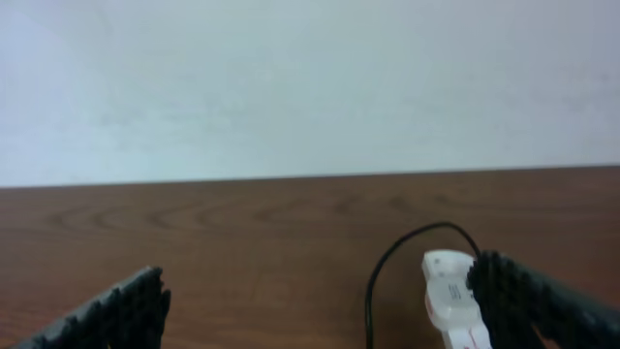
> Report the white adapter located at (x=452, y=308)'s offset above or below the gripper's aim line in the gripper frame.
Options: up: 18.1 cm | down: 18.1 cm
down: 18.1 cm
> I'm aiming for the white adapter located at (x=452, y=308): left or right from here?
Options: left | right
right
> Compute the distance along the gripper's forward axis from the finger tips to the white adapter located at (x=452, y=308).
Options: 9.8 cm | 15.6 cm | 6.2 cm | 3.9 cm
15.6 cm
